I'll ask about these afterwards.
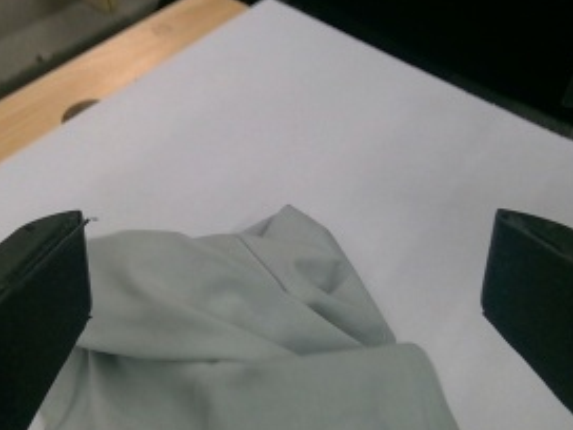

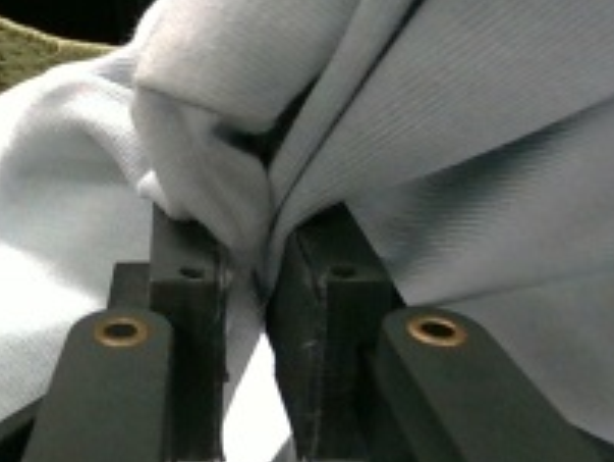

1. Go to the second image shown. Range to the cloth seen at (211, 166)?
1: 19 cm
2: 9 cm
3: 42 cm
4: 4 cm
2
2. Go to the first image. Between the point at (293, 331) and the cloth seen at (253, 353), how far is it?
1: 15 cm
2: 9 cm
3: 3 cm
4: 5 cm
3
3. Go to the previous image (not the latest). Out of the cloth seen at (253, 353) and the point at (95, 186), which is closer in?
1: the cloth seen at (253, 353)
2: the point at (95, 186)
1
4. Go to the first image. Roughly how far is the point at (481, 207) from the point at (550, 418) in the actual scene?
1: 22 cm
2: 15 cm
2
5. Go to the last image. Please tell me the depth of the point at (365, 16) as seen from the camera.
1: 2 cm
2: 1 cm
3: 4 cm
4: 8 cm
4
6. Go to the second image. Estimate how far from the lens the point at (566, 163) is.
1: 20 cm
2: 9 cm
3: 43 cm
2
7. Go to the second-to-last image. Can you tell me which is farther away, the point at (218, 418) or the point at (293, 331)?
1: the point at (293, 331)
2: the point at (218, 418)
1
